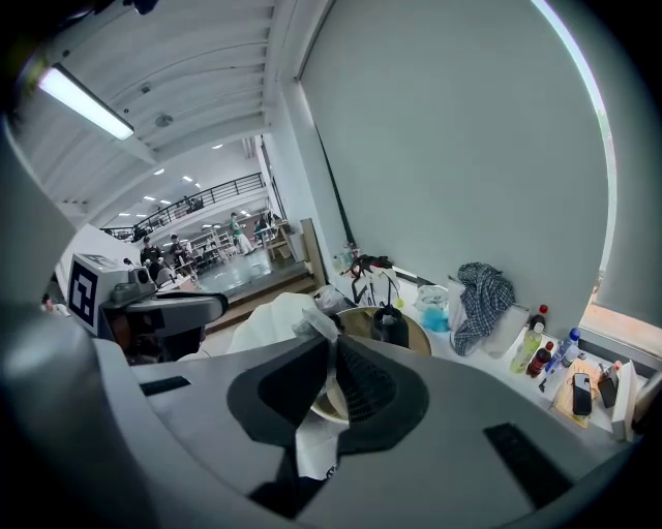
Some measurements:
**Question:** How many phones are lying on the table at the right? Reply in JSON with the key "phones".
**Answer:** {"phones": 1}

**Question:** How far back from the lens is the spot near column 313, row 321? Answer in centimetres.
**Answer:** 10.7 cm.

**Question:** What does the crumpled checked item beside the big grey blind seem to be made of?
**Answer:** Fabric

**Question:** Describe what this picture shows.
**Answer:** A wide-angle view from a gripper shows its dark jaws over a cluttered white table with bottles, a checked cloth and a phone, with a large hall and people in the background.

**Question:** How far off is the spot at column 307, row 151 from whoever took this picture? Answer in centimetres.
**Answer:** 131.8 cm.

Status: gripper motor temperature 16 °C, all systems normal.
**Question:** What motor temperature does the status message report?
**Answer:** The gripper motor temperature is reported as 16 °C.

